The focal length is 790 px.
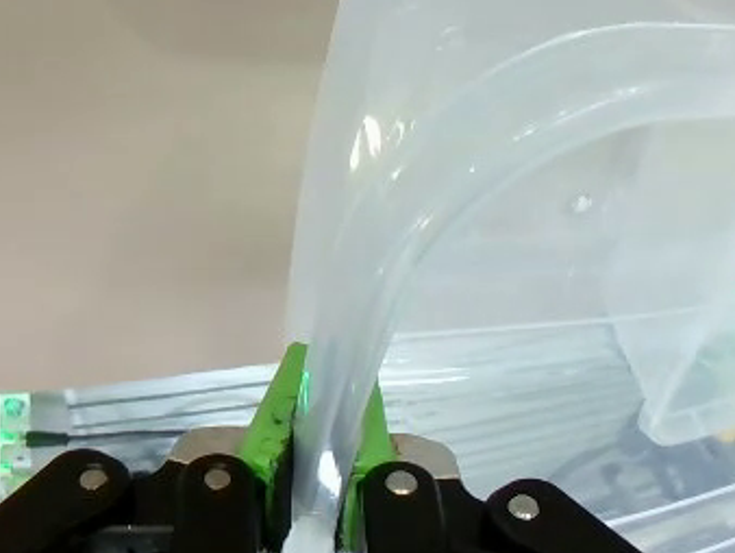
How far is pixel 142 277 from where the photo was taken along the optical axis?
356 millimetres

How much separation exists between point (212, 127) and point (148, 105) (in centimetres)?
2.8

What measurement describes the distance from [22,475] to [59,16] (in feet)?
1.37

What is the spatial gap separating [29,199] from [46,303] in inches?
2.47

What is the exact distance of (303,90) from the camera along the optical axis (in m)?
0.31

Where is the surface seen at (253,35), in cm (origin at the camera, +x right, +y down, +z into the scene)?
(-4.2, -9.1, 28.7)

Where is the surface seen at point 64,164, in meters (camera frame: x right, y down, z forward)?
(-0.123, -0.044, 0.301)

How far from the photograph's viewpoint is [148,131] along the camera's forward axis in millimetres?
303

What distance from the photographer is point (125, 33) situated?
0.27 m

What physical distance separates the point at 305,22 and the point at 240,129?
0.173 feet

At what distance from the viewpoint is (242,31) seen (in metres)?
0.28

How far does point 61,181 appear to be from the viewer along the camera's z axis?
0.31m

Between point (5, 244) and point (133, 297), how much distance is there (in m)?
0.07

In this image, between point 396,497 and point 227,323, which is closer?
point 396,497

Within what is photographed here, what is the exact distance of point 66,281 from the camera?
34.4cm

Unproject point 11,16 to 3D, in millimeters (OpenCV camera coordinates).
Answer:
(-126, -92, 251)

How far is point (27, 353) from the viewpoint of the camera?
0.37 metres

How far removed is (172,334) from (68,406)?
259 mm

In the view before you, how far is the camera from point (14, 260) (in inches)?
12.90

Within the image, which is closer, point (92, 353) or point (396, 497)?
point (396, 497)
